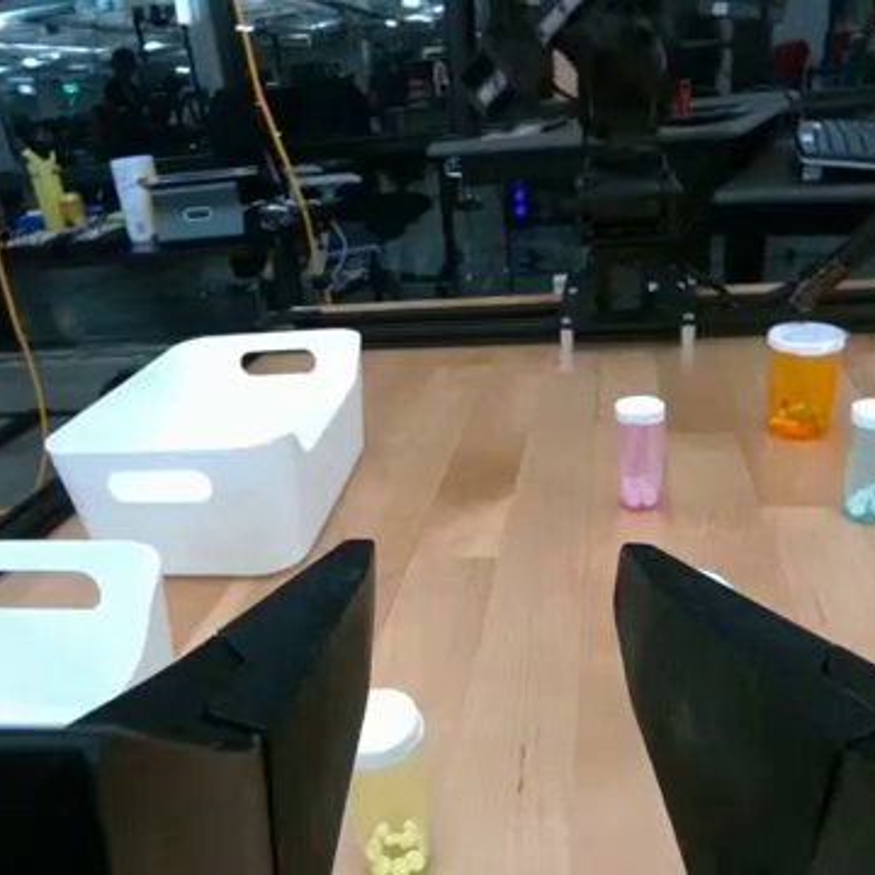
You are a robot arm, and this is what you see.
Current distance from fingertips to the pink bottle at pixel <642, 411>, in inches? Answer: The fingertips are 13.9 inches from the pink bottle at pixel <642, 411>.
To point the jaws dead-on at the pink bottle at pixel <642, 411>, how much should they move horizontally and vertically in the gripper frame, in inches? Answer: The alignment correction needed for the pink bottle at pixel <642, 411> in gripper coordinates is 4.3 inches to the right and 3.1 inches down.
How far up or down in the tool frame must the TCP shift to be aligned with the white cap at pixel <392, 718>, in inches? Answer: The gripper's vertical error to the white cap at pixel <392, 718>, expressed in its own frame, is 4.3 inches down.
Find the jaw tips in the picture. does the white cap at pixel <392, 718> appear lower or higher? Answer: The white cap at pixel <392, 718> is lower in the picture.
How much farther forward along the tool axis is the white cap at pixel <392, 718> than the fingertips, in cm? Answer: 10.6 centimetres along the approach axis.
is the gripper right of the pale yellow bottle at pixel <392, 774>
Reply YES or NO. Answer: YES
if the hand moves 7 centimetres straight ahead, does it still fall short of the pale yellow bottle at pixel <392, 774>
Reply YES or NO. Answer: YES
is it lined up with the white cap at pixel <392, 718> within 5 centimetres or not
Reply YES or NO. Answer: NO
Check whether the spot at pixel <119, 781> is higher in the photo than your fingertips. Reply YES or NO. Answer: NO.
